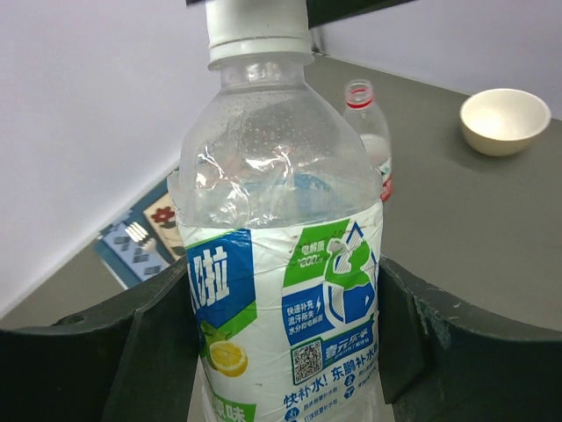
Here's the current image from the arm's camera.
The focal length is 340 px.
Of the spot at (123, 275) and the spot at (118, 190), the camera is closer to the spot at (123, 275).
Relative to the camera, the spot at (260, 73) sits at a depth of 9.5 cm.
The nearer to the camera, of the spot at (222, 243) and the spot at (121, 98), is the spot at (222, 243).
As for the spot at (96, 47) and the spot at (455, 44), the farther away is the spot at (455, 44).
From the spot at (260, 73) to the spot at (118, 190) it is 68.3 cm.
